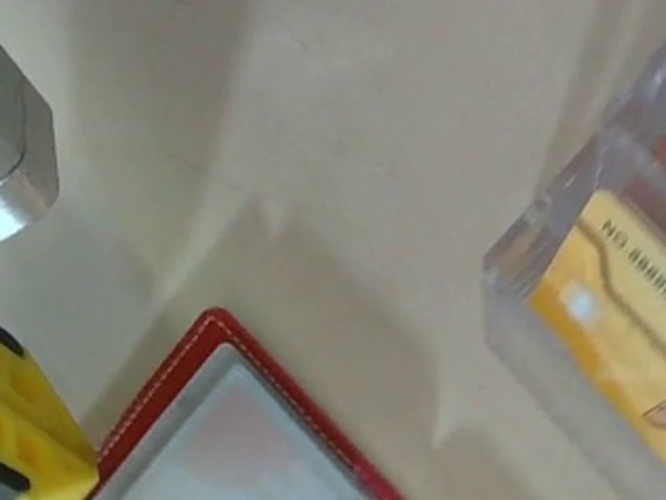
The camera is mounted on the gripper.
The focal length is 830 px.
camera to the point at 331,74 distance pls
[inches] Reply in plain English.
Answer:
The estimated depth of the point at 331,74 from the camera is 8.9in.
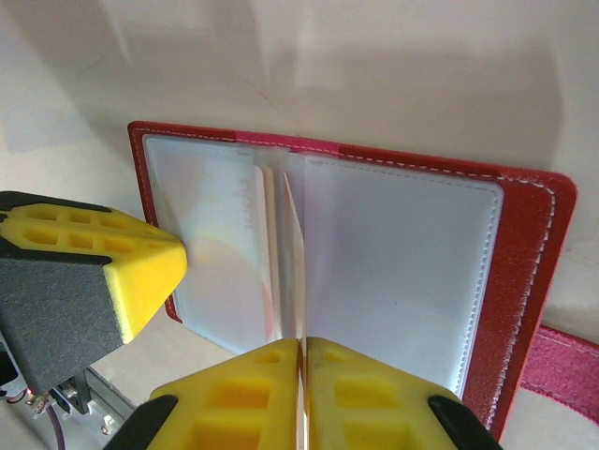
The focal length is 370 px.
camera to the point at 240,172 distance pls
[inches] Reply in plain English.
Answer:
The estimated depth of the point at 240,172 from the camera is 5.0in.
